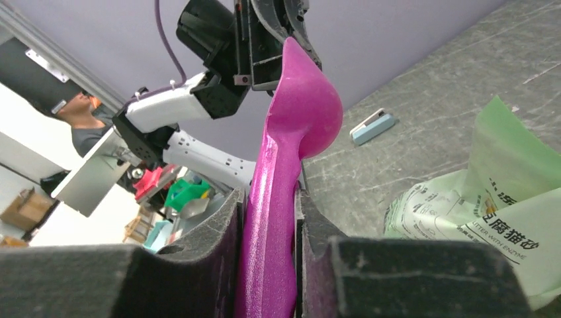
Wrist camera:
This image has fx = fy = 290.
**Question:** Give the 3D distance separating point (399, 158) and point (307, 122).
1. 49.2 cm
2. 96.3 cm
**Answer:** 1

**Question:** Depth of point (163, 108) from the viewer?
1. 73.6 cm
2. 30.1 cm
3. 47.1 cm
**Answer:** 3

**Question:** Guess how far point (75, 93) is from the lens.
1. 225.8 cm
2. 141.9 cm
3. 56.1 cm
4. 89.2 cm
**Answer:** 4

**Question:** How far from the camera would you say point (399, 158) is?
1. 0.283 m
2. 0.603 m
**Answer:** 2

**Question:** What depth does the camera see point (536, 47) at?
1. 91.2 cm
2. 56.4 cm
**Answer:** 2

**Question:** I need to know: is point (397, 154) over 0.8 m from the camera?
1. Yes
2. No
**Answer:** 2

